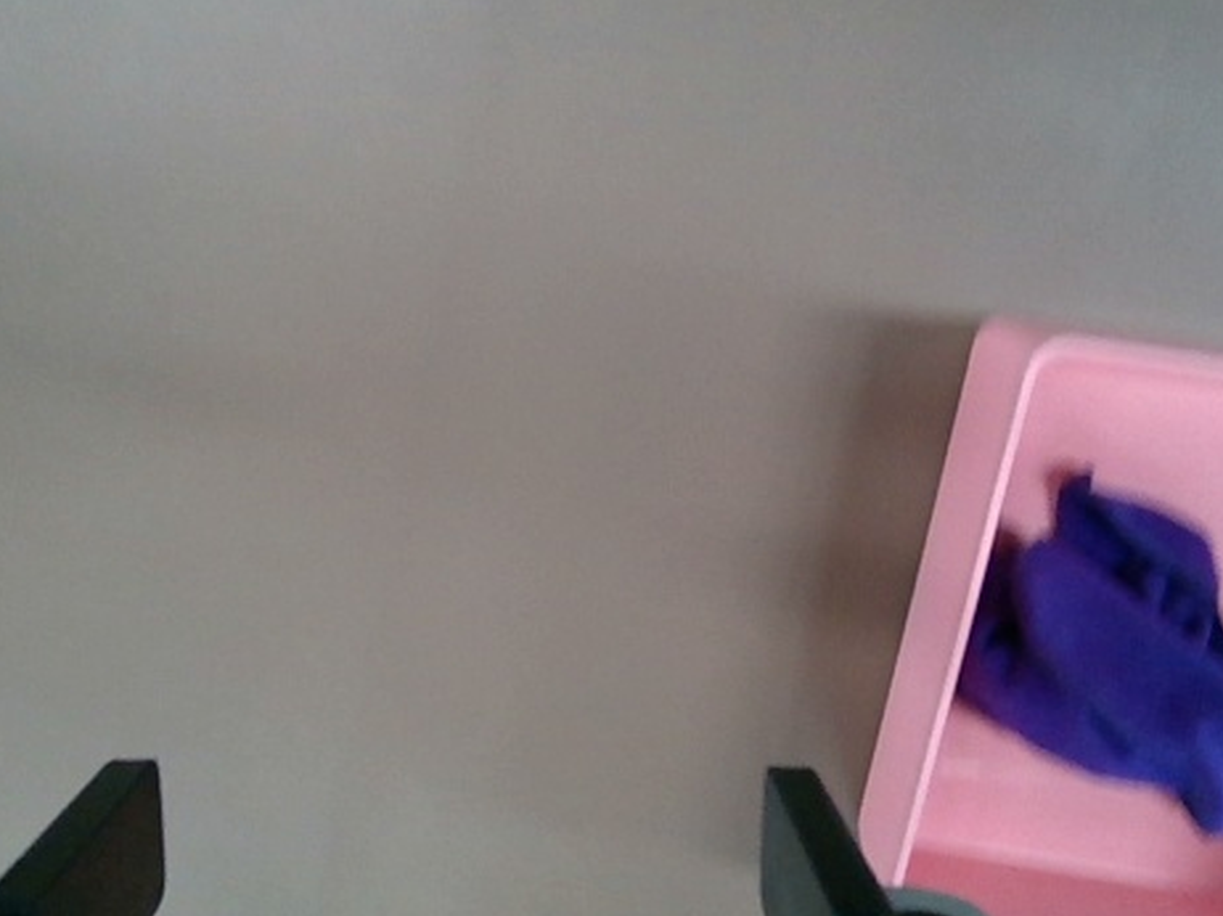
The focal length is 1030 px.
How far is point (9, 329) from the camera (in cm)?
55.5
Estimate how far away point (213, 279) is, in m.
0.534
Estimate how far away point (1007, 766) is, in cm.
56.1
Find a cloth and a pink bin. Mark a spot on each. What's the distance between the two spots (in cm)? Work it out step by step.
Cloth: at (1131, 655), depth ≈ 47.7 cm
Pink bin: at (933, 628), depth ≈ 49.2 cm
Gap in the image plane ≈ 8.9 cm
Depth gap = 49.2 - 47.7 = 1.5 cm
Distance = √(gap in the image plane² + depth gap²) = √(8.9² + 1.5²) = 9.0 cm
